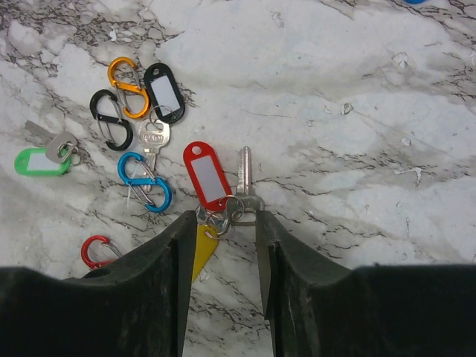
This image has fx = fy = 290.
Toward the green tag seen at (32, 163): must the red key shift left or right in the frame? Left
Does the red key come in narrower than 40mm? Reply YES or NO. YES
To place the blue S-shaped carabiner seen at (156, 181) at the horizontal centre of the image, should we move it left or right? Right
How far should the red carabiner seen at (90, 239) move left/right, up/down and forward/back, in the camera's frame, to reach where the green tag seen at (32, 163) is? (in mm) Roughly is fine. 56mm left / 56mm up / 20mm forward
